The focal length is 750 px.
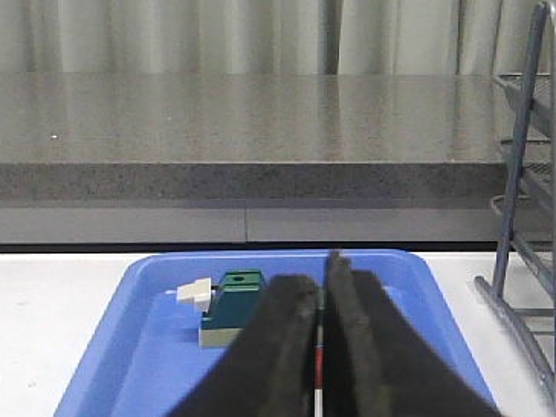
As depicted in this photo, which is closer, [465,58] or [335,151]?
[335,151]

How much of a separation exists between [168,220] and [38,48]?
68.8cm

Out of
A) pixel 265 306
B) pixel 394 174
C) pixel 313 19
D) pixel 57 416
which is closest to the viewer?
pixel 265 306

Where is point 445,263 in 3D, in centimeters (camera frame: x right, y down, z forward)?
(16.4, 5.4, 73.3)

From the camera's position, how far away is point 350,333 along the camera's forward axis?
9.9 cm

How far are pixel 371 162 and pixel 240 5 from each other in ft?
1.867

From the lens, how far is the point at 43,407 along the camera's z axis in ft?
1.713

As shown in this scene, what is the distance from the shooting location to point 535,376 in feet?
1.772

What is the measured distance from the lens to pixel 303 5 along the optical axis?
1.214m

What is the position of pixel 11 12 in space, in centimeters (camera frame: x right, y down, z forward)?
(-45.2, -33.3, 128.6)

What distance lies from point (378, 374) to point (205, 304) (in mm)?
496

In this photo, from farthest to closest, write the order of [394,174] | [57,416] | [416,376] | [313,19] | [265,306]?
1. [313,19]
2. [394,174]
3. [57,416]
4. [265,306]
5. [416,376]

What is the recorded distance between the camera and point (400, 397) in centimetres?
7.9

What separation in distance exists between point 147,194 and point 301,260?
181 mm

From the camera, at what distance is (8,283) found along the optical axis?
0.710 metres

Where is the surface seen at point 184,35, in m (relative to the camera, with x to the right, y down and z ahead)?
(-0.159, -0.292, 1.259)

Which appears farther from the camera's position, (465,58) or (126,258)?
(465,58)

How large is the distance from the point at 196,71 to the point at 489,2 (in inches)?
20.11

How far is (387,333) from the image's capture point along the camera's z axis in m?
0.097

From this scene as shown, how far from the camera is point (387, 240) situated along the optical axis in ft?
2.538

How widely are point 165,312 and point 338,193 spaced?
21.6 centimetres

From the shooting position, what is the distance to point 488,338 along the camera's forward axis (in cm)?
59.5

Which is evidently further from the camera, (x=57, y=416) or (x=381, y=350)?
(x=57, y=416)
